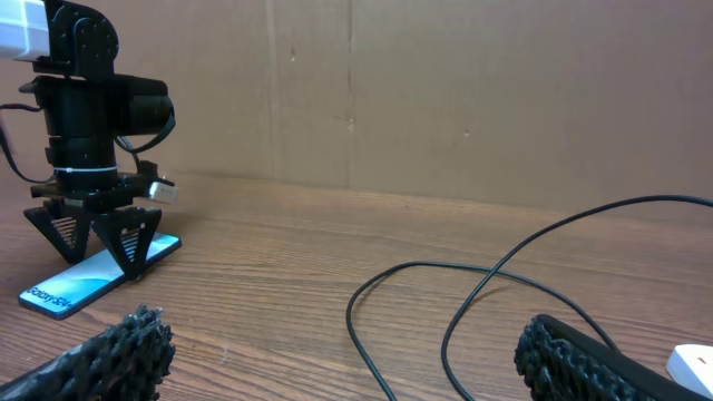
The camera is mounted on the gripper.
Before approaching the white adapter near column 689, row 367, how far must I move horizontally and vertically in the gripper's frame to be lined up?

Right: 10.1 inches, down: 6.3 inches

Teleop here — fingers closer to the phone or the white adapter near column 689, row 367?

The white adapter

